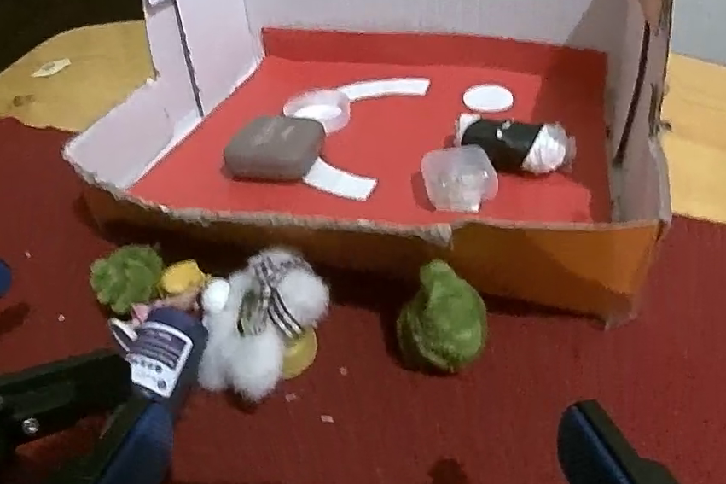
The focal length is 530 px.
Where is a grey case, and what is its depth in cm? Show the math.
Pixel: (274, 148)
Endpoints: (226, 145), (319, 151)
Size in pixels = √((319 - 226)² + (151 - 145)²) = 93 px
True size ≈ 5.1 cm
Distance = focal length × true size / size in pixels = 530 × 5.1 / 93 = 29.1 cm
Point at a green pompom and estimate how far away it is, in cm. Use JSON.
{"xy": [124, 276], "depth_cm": 21.0}
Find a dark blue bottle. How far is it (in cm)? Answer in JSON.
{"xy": [163, 352], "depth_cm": 17.7}
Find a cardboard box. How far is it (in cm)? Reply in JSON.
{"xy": [545, 250], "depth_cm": 16.7}
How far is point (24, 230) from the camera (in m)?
0.280
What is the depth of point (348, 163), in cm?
28.5
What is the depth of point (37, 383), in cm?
11.5
